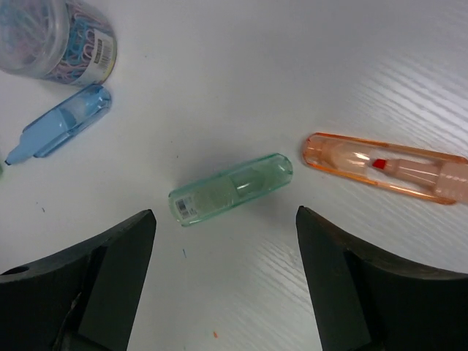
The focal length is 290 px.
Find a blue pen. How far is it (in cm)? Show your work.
Pixel: (55, 127)
Endpoints: (47, 113), (66, 141)
Span in pixels = √((66 − 47)² + (141 − 113)²) = 34 px
True span ≈ 2.5 cm
Distance from the camera = focal length × true span / span in pixels = 290 × 2.5 / 34 = 21.3 cm
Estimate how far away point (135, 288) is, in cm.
12.1
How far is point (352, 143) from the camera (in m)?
0.16
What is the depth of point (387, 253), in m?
0.09
